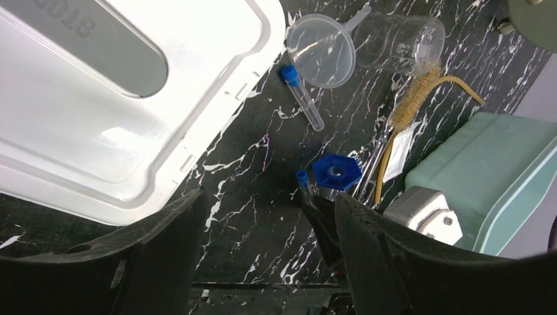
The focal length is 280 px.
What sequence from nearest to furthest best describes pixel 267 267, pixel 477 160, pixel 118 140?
pixel 118 140
pixel 267 267
pixel 477 160

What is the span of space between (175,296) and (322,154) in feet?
0.861

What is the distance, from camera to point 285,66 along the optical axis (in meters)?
0.260

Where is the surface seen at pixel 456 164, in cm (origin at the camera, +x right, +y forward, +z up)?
(30.0, 46.1, -0.7)

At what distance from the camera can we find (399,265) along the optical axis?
0.240 ft

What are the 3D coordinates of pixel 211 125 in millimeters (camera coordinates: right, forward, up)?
(-50, 229, 28)

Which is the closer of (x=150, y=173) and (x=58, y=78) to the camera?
(x=58, y=78)

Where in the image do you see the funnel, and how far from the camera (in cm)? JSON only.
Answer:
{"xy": [322, 49], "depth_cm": 27.5}

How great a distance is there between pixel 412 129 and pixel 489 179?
0.132m

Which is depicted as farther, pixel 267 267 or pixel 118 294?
pixel 267 267

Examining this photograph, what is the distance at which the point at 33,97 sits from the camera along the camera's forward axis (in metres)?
0.153

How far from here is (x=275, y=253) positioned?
14.53 inches

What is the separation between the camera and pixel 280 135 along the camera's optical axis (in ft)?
0.952

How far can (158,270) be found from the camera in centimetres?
8.8

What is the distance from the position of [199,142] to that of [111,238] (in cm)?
15.0

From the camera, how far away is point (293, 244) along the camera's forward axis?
15.09 inches

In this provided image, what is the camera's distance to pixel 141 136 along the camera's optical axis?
0.197 meters

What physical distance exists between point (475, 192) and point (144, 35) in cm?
45.5
